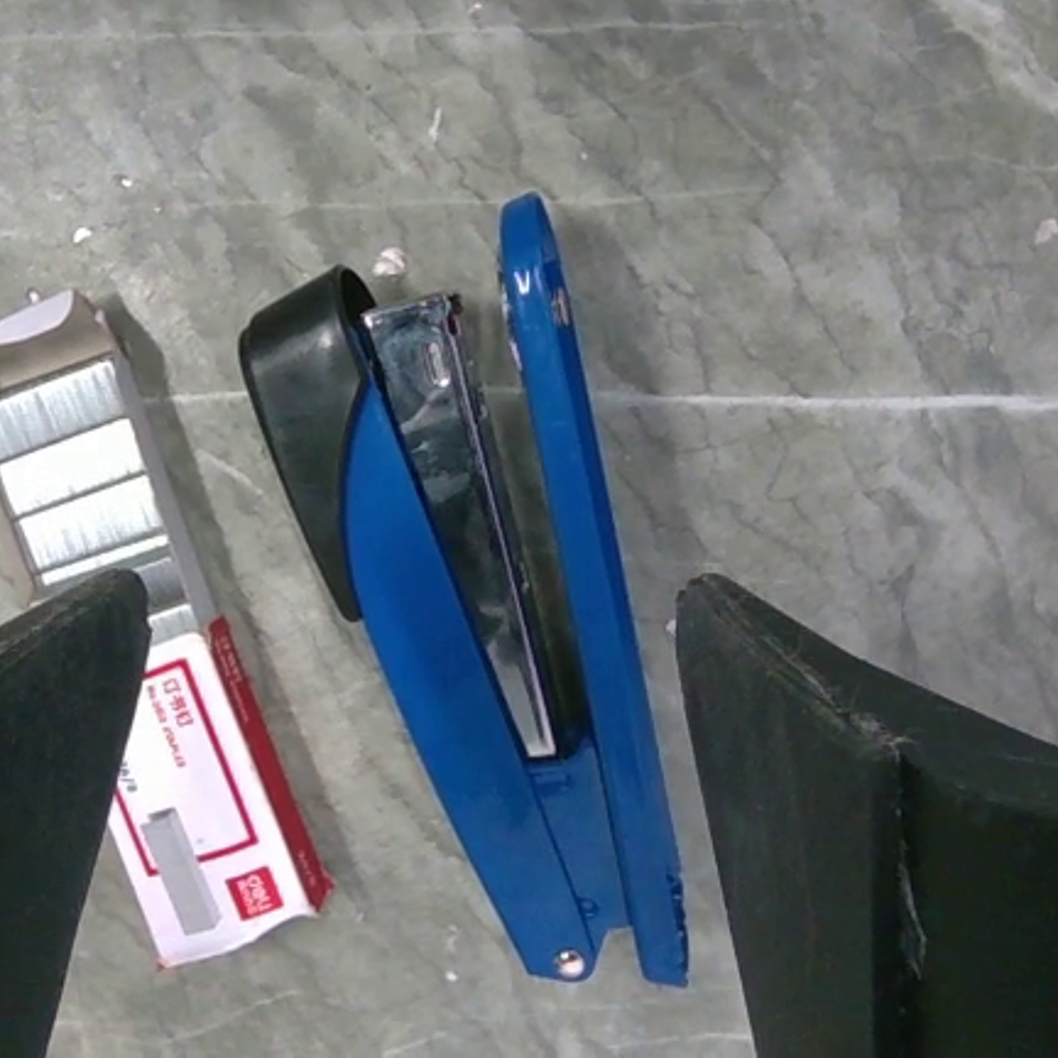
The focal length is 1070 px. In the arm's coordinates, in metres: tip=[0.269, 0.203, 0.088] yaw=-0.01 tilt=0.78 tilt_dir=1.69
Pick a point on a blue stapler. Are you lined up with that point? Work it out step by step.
Blue stapler: pixel (508, 618)
Where the gripper would land if lowered vertically: (459, 534)
Error right in the image ≈ 0.009 m
Error up in the image ≈ -0.016 m
Image right, in the arm's axes = (cos(yaw), sin(yaw)) = (cos(-0.01), sin(-0.01)) = (1.000, -0.010)
Image up, in the arm's axes = (-sin(yaw), cos(yaw)) = (0.010, 1.000)
Move = error right × image right + error up × image up = 0.009 × (1.000, -0.010) + (-0.016) × (0.010, 1.000) = (0.009, -0.016) m
Target = tip + move = (0.269, 0.203) + (0.009, -0.016) = (0.278, 0.187) m
Length of the move = √(0.009² + (-0.016)²) = 0.018 m
Lined up (within 0.02 m)? 0.018 < 0.02, so yes
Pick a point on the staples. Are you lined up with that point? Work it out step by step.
Staples: pixel (74, 466)
Where the gripper would land if lowered vertically: (459, 534)
Error right in the image ≈ -0.086 m
Error up in the image ≈ 0.011 m
Image right, in the arm's axes = (cos(yaw), sin(yaw)) = (cos(-0.01), sin(-0.01)) = (1.000, -0.010)
Image up, in the arm's axes = (-sin(yaw), cos(yaw)) = (0.010, 1.000)
Move = error right × image right + error up × image up = -0.086 × (1.000, -0.010) + 0.011 × (0.010, 1.000) = (-0.086, 0.012) m
Target = tip + move = (0.269, 0.203) + (-0.086, 0.012) = (0.183, 0.215) m
Length of the move = √((-0.086)² + 0.012²) = 0.087 m
Lined up (within 0.02 m)? 0.087 ≥ 0.02, so no
